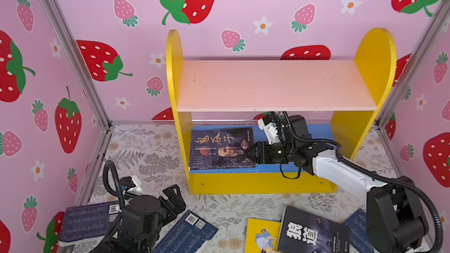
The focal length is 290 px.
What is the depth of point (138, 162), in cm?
111.1
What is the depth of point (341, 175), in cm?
62.2
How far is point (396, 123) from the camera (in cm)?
119.2
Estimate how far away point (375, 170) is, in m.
1.092
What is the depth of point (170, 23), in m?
0.954
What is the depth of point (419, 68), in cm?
104.4
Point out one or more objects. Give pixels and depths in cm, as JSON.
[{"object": "navy blue book", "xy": [191, 233], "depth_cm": 91.9}]
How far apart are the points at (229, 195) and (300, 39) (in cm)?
59.3
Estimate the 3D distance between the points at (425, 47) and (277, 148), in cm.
65.0
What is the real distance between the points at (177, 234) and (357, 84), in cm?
68.8
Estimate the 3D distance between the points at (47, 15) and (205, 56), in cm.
50.3
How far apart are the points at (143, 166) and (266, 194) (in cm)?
47.3
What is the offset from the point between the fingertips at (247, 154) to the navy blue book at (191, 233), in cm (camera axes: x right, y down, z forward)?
-17.7, 25.2, -0.9
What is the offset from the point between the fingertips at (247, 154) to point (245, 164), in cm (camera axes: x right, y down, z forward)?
-0.8, 3.3, -2.7
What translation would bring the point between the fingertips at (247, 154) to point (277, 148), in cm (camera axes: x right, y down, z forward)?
8.2, -1.7, -10.5
